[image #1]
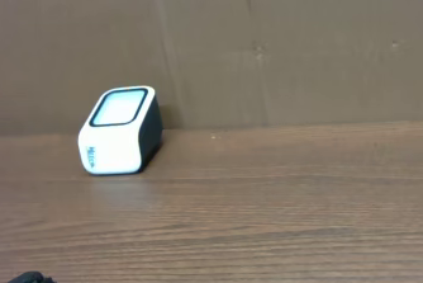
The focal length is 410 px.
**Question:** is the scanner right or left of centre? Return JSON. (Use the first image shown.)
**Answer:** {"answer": "left"}

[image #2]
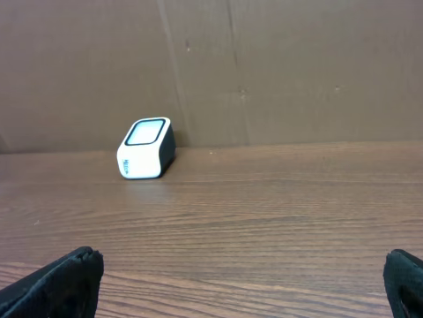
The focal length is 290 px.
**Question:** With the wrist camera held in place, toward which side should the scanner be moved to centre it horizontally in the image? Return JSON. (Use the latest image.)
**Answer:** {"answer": "right"}

